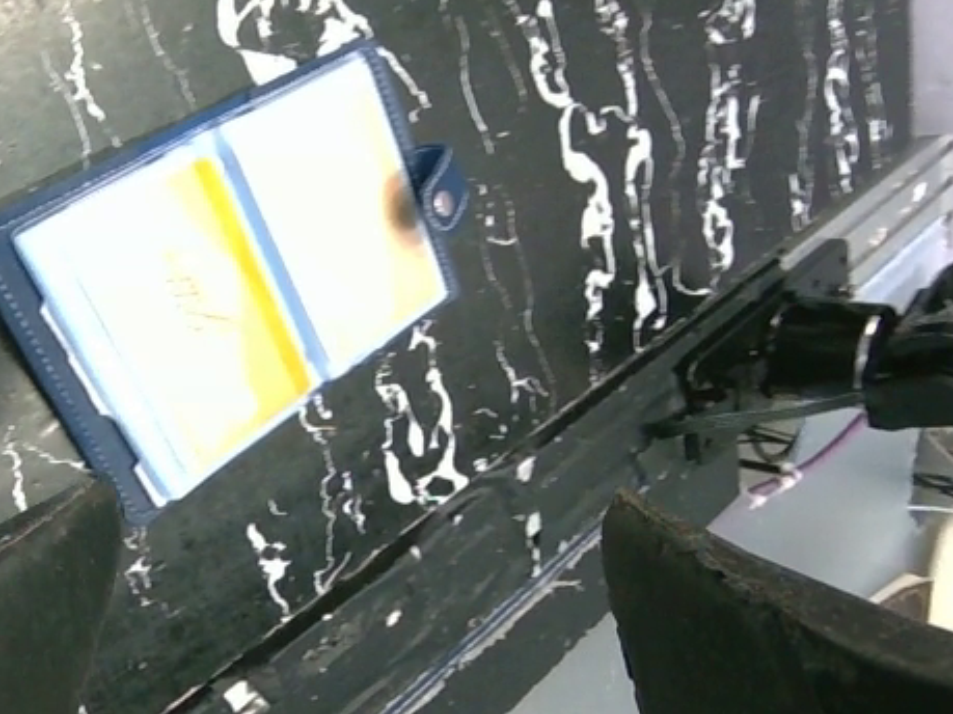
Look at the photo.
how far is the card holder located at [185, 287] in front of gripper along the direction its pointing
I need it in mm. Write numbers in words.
One hundred two millimetres.
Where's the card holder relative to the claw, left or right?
Left.
